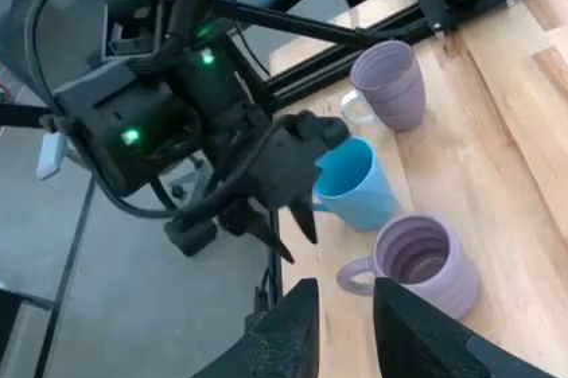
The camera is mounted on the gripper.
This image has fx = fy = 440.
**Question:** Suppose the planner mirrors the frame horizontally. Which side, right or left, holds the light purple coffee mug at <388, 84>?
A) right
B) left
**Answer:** B

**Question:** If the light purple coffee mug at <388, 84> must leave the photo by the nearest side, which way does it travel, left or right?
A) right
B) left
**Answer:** A

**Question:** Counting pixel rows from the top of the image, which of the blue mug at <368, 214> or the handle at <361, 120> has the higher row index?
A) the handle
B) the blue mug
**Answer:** B

